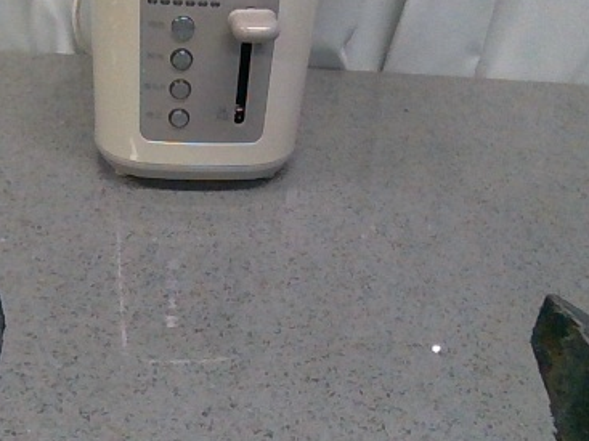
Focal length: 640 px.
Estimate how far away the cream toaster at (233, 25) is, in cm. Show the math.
True size ≈ 14.5 cm
Endpoints: (92, 25), (312, 25)
Size in the image = 312 - 92 = 220 px
Depth = focal length · true size / size in the image = 640 · 14.5 / 220 = 42.2 cm
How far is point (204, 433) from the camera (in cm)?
30.6
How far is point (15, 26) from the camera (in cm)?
69.2
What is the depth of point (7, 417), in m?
0.307
